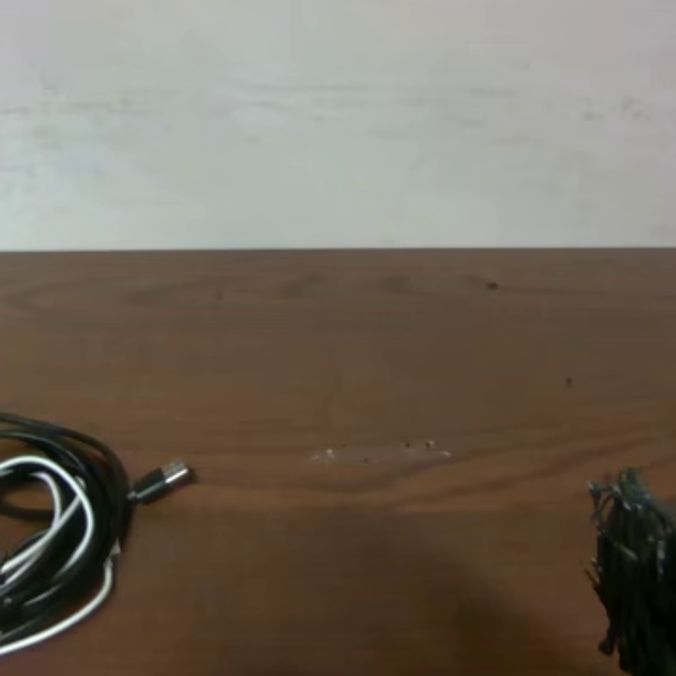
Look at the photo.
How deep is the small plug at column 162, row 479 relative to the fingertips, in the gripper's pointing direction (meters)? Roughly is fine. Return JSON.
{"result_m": 0.19}
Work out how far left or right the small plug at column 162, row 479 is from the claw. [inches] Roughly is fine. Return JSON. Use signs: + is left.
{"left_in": 3}
